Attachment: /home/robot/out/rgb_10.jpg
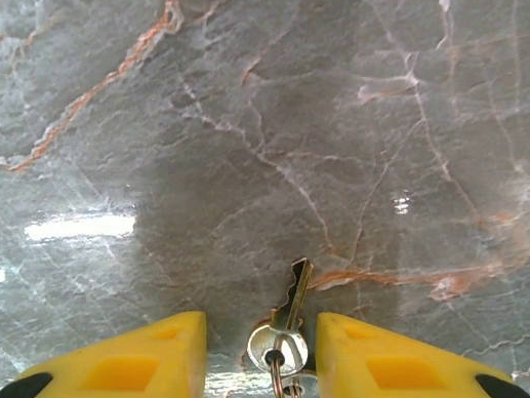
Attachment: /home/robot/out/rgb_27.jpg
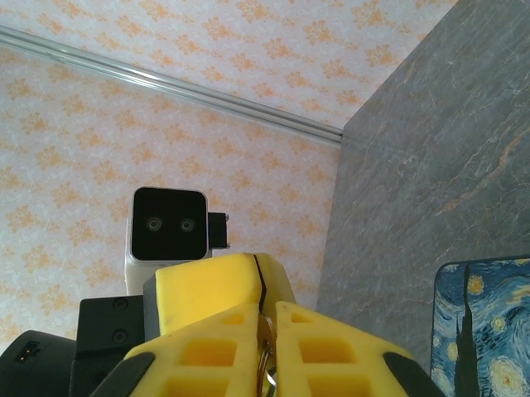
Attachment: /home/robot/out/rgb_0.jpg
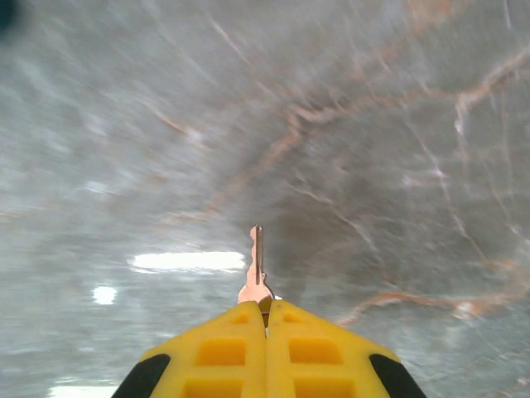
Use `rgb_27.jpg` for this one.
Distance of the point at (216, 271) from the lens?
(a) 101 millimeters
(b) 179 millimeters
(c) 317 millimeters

(a)

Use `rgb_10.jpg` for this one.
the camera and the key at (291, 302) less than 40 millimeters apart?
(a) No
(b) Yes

(a)

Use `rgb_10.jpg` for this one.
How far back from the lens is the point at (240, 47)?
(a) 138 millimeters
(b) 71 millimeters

(b)

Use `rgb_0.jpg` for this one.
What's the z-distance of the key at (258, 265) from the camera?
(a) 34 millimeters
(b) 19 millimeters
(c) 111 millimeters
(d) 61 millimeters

(c)

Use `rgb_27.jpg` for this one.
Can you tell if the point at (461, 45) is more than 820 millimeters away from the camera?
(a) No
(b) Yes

(a)

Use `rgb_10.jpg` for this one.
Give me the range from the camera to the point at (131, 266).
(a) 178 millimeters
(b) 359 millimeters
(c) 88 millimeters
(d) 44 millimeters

(c)

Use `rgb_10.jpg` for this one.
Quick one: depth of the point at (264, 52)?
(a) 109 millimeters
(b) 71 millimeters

(b)

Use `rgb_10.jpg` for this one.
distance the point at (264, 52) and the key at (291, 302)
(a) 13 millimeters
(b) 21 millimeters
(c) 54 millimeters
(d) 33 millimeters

(c)

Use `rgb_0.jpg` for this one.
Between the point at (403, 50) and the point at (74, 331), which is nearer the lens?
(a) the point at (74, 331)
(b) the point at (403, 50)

(b)

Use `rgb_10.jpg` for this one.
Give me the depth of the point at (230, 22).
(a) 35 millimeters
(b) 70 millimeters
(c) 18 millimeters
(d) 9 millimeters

(b)

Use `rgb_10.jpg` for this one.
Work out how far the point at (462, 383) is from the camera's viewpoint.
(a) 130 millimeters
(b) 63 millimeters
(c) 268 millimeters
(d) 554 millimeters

(b)

